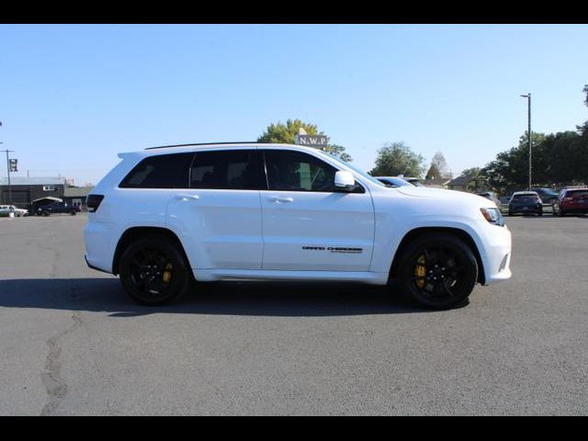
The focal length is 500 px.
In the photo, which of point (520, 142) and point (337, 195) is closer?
point (337, 195)

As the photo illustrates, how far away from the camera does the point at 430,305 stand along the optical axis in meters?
5.52

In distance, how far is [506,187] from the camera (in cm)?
6944

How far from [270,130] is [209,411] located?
213ft

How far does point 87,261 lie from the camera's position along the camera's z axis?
20.1ft

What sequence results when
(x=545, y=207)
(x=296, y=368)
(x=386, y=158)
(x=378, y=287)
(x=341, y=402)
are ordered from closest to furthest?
1. (x=341, y=402)
2. (x=296, y=368)
3. (x=378, y=287)
4. (x=545, y=207)
5. (x=386, y=158)

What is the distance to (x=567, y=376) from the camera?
3.69 meters

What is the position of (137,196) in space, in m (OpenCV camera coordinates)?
(-1.85, -0.29, 5.90)

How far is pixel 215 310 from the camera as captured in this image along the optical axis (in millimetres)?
5711

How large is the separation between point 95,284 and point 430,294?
492 centimetres

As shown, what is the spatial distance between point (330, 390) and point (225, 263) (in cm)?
256

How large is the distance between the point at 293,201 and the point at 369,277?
119cm

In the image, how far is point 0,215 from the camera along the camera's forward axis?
52.6m

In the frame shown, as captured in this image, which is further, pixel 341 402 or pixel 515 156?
pixel 515 156

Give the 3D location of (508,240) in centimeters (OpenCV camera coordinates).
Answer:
(244, 22, 567)

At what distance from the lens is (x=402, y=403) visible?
130 inches

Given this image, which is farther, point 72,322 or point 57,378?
point 72,322

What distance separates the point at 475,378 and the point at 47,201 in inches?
2589

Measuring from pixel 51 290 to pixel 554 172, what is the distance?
60.1m

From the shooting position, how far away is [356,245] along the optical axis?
18.1ft

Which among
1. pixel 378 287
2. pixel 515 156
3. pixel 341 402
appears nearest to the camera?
pixel 341 402

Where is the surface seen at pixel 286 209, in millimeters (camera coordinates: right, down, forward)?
(-88, -129, 5605)

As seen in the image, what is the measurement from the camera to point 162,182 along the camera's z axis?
5.98 meters
